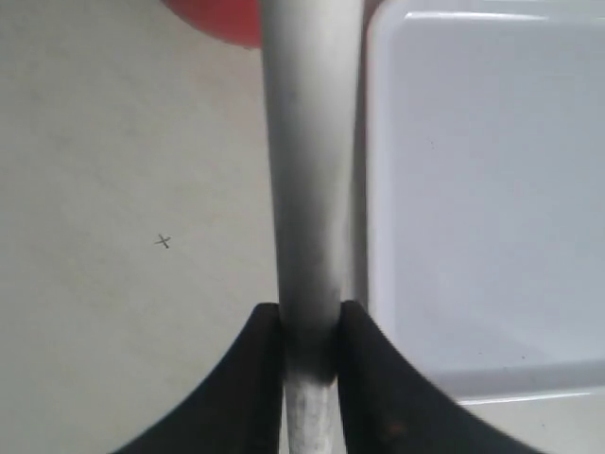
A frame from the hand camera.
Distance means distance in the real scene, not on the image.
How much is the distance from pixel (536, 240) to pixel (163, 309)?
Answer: Just about 244 mm.
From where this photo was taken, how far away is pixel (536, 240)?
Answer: Close to 311 mm.
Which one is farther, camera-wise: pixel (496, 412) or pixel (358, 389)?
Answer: The more distant is pixel (496, 412).
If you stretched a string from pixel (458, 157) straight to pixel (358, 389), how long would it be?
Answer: I get 247 mm.
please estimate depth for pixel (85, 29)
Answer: Somewhere near 275 mm.
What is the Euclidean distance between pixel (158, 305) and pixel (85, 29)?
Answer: About 168 mm apart.
